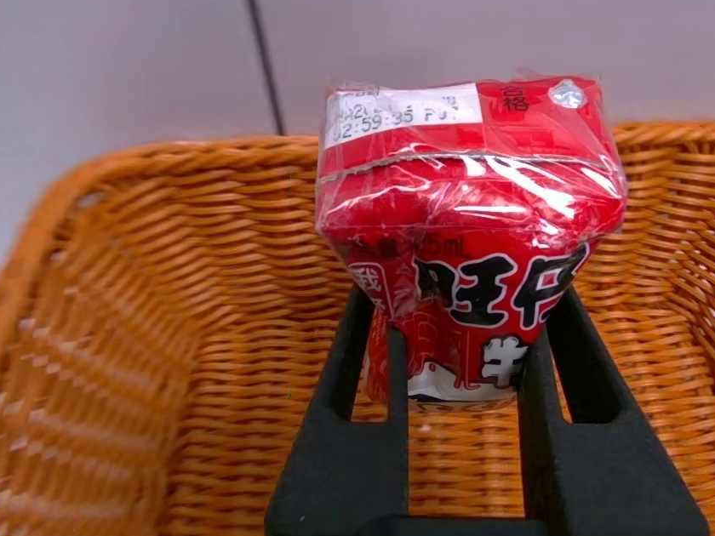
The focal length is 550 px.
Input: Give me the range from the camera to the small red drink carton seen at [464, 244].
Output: 3.0 in
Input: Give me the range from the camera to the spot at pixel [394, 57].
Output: 7.7 in
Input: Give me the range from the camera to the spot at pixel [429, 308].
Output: 3.5 in
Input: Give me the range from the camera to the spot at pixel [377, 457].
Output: 2.9 in
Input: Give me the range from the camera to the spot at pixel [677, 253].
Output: 9.2 in
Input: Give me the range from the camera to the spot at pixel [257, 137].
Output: 8.8 in
